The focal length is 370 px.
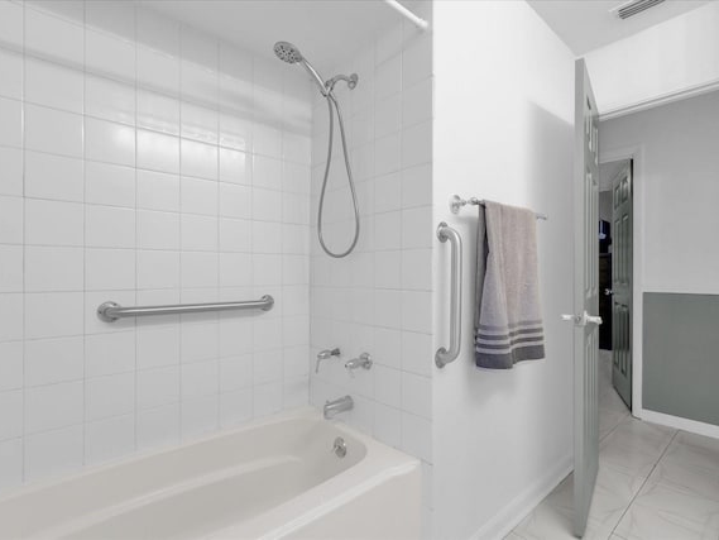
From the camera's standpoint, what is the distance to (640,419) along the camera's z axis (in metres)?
2.78

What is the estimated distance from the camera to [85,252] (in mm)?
1341

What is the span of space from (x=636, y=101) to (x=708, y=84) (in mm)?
289

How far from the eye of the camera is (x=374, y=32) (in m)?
1.53

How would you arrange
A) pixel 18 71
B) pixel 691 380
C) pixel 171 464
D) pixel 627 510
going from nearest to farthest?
pixel 18 71, pixel 171 464, pixel 627 510, pixel 691 380

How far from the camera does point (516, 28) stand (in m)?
1.67

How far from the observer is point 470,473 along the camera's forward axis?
145 centimetres

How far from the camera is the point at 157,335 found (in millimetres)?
1494

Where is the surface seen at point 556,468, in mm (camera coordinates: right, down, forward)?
(1083, 1088, 1987)

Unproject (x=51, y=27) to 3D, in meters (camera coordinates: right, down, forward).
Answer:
(-1.07, -0.84, 1.29)

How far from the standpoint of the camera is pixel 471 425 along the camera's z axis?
145cm

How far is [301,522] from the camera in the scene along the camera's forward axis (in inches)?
39.1

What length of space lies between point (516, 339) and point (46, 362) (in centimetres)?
172

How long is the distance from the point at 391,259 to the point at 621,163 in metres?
3.33

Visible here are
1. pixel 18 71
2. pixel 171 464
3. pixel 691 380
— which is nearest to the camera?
pixel 18 71

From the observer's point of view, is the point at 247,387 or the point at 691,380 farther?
the point at 691,380

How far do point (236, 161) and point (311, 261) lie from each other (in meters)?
0.60

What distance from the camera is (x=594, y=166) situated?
196cm

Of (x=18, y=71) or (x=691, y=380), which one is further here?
(x=691, y=380)

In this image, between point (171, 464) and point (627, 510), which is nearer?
point (171, 464)

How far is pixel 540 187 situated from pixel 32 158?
212 centimetres

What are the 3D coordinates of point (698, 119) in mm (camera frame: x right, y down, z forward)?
(2367, -1051, 2512)

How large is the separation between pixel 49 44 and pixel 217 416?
5.08 ft
